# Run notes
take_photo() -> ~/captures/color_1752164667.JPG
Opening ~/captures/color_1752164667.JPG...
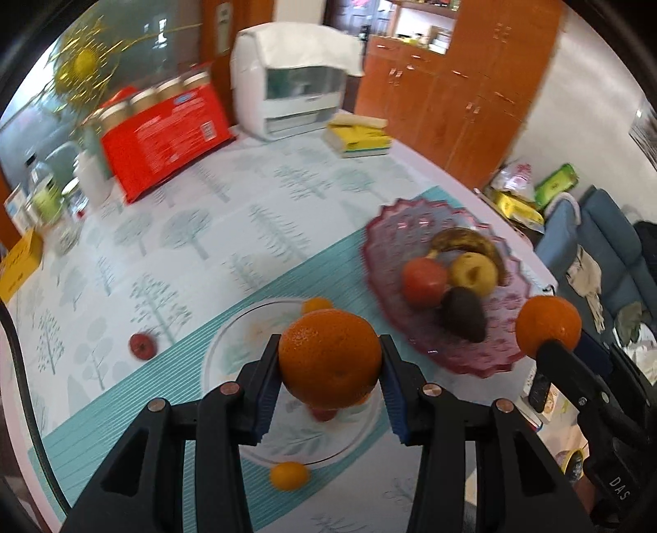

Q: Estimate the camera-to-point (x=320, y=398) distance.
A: 9.0 centimetres
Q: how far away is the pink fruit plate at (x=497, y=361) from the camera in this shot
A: 22.8 centimetres
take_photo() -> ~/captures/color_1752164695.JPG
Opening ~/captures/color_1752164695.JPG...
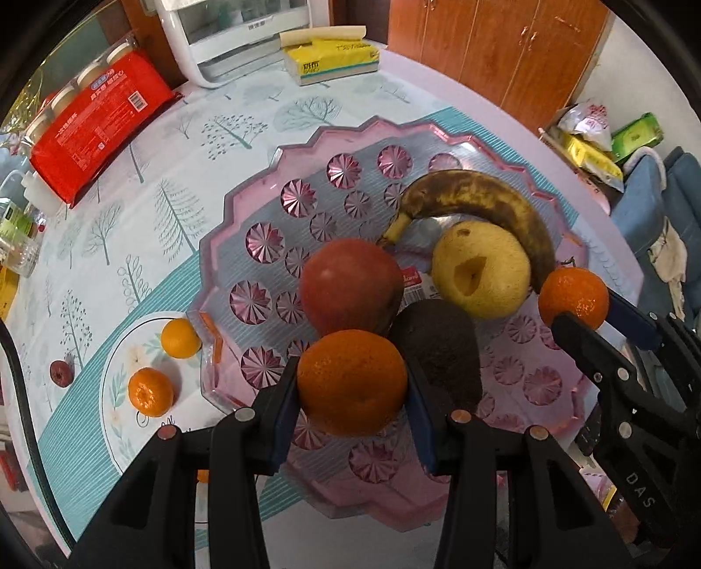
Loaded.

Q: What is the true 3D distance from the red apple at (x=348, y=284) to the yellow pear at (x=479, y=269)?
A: 8.2 centimetres
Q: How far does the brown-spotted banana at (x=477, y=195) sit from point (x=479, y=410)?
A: 14.9 centimetres
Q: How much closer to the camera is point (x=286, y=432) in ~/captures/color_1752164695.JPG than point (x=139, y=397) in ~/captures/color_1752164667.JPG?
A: 12.8 centimetres
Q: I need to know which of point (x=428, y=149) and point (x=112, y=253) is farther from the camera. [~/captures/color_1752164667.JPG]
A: point (x=428, y=149)
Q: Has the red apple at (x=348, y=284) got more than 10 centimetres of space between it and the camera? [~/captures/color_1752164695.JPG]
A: yep
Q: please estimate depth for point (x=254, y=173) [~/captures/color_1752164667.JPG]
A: 44.5 centimetres
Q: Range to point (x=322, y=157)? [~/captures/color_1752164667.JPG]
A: 50.6 centimetres
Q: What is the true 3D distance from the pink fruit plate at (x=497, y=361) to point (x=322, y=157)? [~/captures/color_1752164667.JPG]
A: 49.7 centimetres
